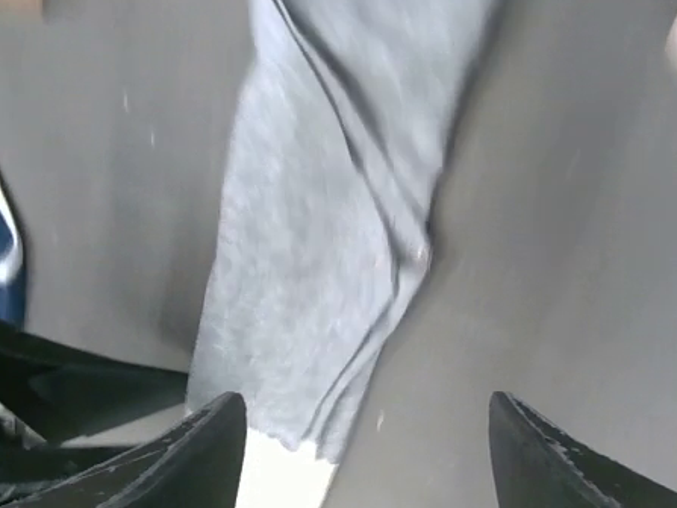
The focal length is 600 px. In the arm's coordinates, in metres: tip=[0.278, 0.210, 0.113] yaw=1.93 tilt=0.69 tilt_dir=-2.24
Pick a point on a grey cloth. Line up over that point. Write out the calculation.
Grey cloth: pixel (367, 38)
Going straight down, the gripper lands at: (468, 307)
Offset right in the picture ≈ -0.042 m
Offset up in the picture ≈ 0.100 m
Picture right, in the arm's axes = (cos(yaw), sin(yaw)) = (cos(1.93), sin(1.93)) = (-0.352, 0.936)
Picture up, in the arm's axes = (-sin(yaw), cos(yaw)) = (-0.936, -0.352)
Move = offset right * picture right + offset up * picture up = -0.042 * (-0.352, 0.936) + 0.100 * (-0.936, -0.352) = (-0.079, -0.075) m
New position = tip + move = (0.278, 0.210) + (-0.079, -0.075) = (0.199, 0.135) m
Distance to move = sqrt((-0.079)^2 + (-0.075)^2) = 0.109 m
Lined up before the move (within 0.02 m)? 0.109 >= 0.02, so no
